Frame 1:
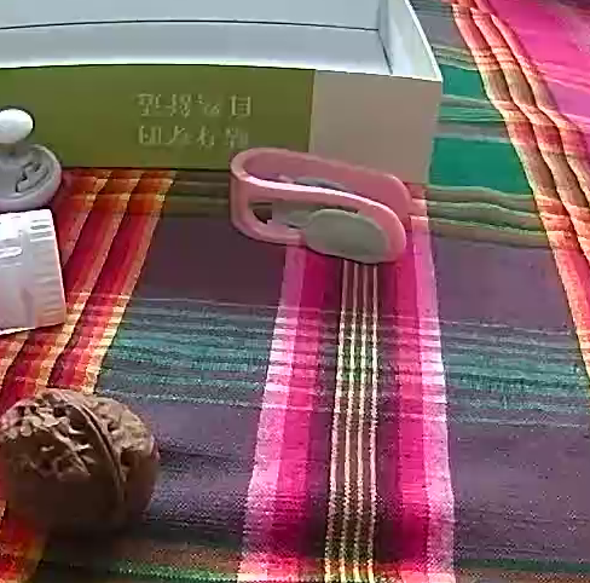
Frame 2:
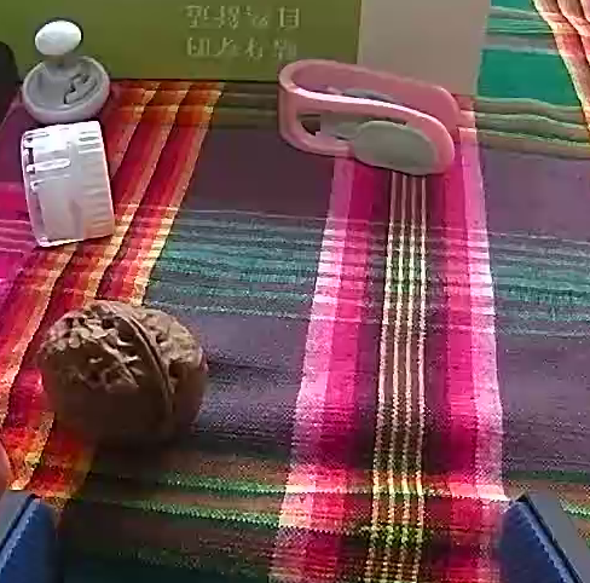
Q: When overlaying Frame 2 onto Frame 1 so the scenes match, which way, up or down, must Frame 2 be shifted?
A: down
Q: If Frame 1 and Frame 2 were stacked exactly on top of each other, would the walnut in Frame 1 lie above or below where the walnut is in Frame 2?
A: below
